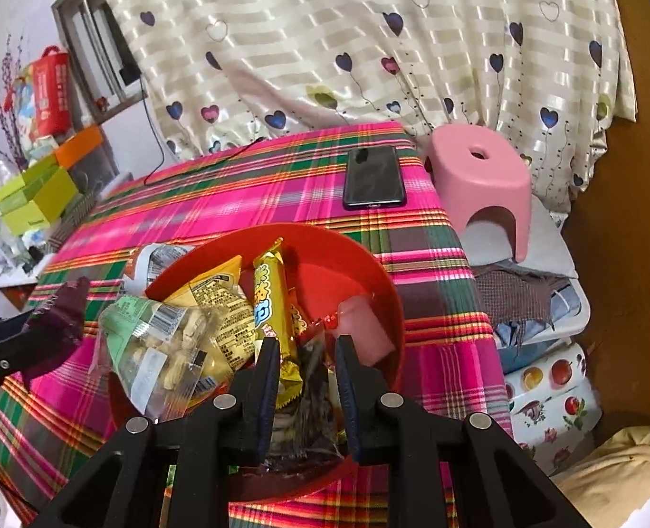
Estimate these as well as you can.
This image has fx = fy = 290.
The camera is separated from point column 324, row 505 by 0.133 m.
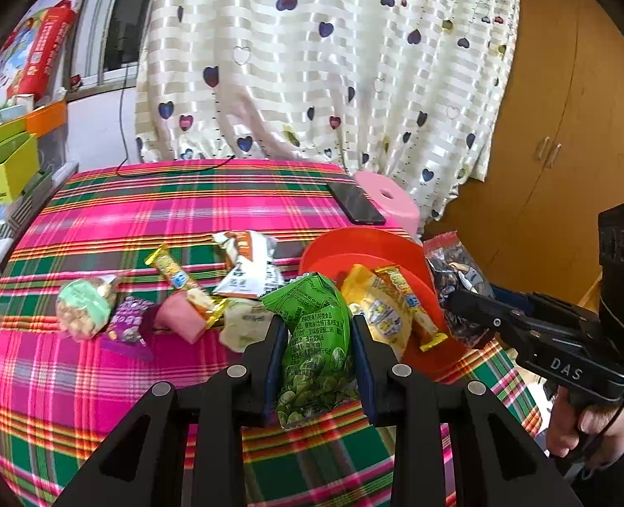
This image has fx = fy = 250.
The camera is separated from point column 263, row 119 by 0.580 m.
